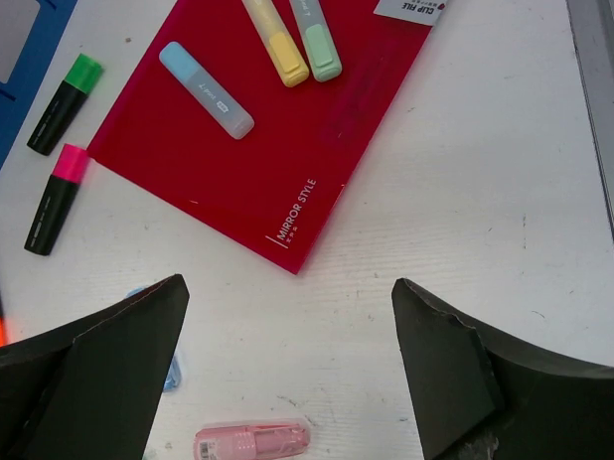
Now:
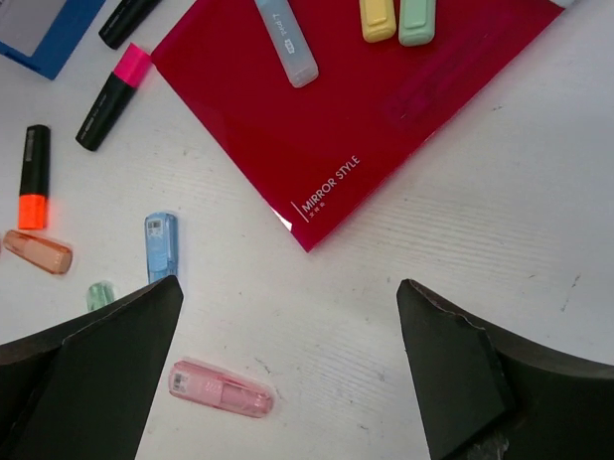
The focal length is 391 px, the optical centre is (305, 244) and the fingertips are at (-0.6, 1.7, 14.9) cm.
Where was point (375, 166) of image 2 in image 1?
[331, 181]
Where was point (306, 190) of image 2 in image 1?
[276, 221]
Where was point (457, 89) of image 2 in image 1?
[375, 103]
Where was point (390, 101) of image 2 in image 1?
[324, 127]
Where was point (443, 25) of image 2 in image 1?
[345, 59]
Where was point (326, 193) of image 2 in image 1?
[295, 217]
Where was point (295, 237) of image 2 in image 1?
[280, 266]
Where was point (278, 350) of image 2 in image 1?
[297, 379]
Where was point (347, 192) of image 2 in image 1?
[314, 210]
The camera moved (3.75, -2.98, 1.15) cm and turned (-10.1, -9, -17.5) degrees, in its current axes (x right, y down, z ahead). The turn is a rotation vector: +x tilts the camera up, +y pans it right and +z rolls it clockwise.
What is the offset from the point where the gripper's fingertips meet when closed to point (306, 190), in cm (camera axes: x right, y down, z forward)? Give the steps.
Match in image 1: (276, 221)
Lens distortion: small
With the camera's turn undone = (276, 221) rotated by (10.1, 9, 17.5) degrees = (356, 153)
Shift in x = 356 - 306 = 50 px
Pixels from centre = 356 - 305 = 51 px
Depth = (focal length · move right - pixels from centre · move ahead) / shift = (391 · 3.75 - 51 · 1.15) / 50 = (1466.25 - 58.65) / 50 = 1407.6 / 50 = 28.2 cm
Right of the camera = (x - centre x) · depth / focal length = (306 - 305) · 28.2 / 391 = 0.1 cm
Down from the camera = (y - centre y) · depth / focal length = (190 - 244) · 28.2 / 391 = -3.9 cm
Offset = (right, down, depth) - fingertips = (0.1, -3.9, 28.2) - (-0.6, 1.7, 14.9) = (0.7, -5.6, 13.3) cm
Between the fingers? no
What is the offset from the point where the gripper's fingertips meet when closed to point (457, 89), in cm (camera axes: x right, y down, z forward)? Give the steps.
Match in image 1: (375, 103)
Lens distortion: small
With the camera's turn undone = (375, 103) rotated by (10.1, 9, 17.5) degrees = (506, 52)
Shift in x = 506 - 457 = 49 px
Pixels from centre = 506 - 305 = 201 px
Depth = (focal length · move right - pixels from centre · move ahead) / shift = (391 · 3.75 - 201 · 1.15) / 49 = (1466.25 - 231.15) / 49 = 1235.1 / 49 = 25.2 cm
Right of the camera ≈ 10.0 cm
Down from the camera ≈ -10.1 cm
Offset = (right, down, depth) - fingertips = (10.0, -10.1, 25.2) - (-0.6, 1.7, 14.9) = (10.6, -11.8, 10.3) cm
Between the fingers? no
